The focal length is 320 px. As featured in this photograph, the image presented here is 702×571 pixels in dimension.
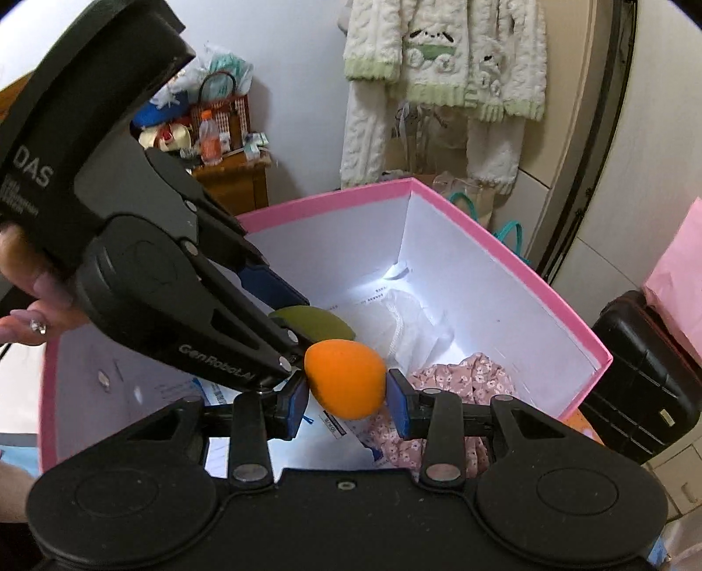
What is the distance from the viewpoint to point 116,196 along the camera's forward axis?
0.081 metres

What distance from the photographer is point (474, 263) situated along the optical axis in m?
0.219

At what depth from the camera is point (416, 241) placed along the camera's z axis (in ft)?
0.900

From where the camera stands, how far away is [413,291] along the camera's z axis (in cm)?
30.2

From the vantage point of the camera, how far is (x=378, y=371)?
141 millimetres

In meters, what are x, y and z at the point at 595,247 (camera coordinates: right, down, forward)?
(0.645, -0.153, 0.651)

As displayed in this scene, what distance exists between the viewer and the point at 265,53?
0.918 metres

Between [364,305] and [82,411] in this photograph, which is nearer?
[82,411]

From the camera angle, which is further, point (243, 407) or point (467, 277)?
point (467, 277)

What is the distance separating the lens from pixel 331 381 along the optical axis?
5.30 inches

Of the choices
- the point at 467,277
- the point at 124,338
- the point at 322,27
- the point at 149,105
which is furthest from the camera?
the point at 322,27

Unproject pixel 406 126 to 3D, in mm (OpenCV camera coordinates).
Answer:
(246, -723, 1163)

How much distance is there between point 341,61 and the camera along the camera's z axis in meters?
1.036

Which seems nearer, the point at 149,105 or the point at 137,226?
the point at 137,226

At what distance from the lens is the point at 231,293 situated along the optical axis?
0.401ft

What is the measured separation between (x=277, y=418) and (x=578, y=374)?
16.9 centimetres

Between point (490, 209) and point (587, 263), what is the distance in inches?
14.06

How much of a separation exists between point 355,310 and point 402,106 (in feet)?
3.894

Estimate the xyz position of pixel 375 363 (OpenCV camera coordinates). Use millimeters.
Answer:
(13, 25, 141)

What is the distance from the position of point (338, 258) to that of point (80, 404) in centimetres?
22.2

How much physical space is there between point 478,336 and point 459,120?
40.14 inches

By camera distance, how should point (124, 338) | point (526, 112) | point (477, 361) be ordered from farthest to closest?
point (526, 112), point (477, 361), point (124, 338)

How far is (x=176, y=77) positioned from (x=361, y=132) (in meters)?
0.624
